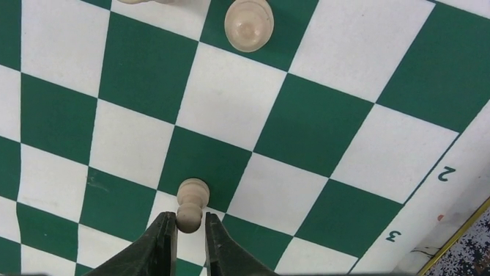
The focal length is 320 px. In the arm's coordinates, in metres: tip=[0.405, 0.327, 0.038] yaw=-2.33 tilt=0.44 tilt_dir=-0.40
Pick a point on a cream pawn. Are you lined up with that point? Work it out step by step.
Cream pawn: pixel (191, 197)
Spot straight below the gripper: (190, 218)
Error right in the image ≈ 0.000 m
Error up in the image ≈ 0.008 m
Image right, in the arm's axes = (cos(yaw), sin(yaw)) = (cos(-2.33), sin(-2.33)) = (-0.688, -0.725)
Image up, in the arm's axes = (-sin(yaw), cos(yaw)) = (0.725, -0.688)
Move = error right × image right + error up × image up = 0.000 × (-0.688, -0.725) + 0.008 × (0.725, -0.688) = (0.006, -0.006) m
Target = tip + move = (0.405, 0.327) + (0.006, -0.006) = (0.411, 0.321) m
Distance to move = √(0.006² + (-0.006)²) = 0.008 m
Lined up (within 0.02 m)? 0.008 < 0.02, so yes
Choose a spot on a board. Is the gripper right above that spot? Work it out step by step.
Board: pixel (138, 70)
Spot straight below the gripper: (190, 218)
Error right in the image ≈ -0.022 m
Error up in the image ≈ 0.064 m
Image right, in the arm's axes = (cos(yaw), sin(yaw)) = (cos(-2.33), sin(-2.33)) = (-0.688, -0.725)
Image up, in the arm's axes = (-sin(yaw), cos(yaw)) = (0.725, -0.688)
Move = error right × image right + error up × image up = -0.022 × (-0.688, -0.725) + 0.064 × (0.725, -0.688) = (0.062, -0.028) m
Target = tip + move = (0.405, 0.327) + (0.062, -0.028) = (0.467, 0.299) m
Distance to move = √(0.062² + (-0.028)²) = 0.068 m
Lined up (within 0.02 m)? 0.068 ≥ 0.02, so no
